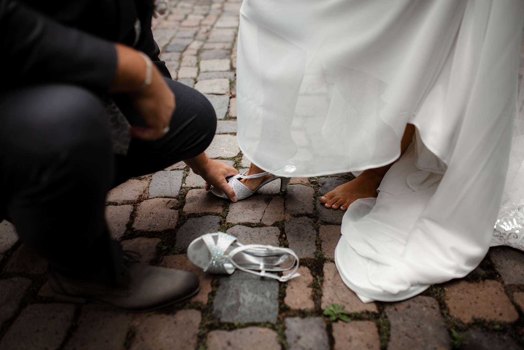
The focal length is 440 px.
Which object is physically larger, the gray suede shoe at pixel 134,289 or the white beaded bracelet at pixel 147,72?
the gray suede shoe
between the gray suede shoe at pixel 134,289 and the white beaded bracelet at pixel 147,72 which is further from camera
the gray suede shoe
From this photo, how wide is the gray suede shoe at pixel 134,289?
~0.094 m
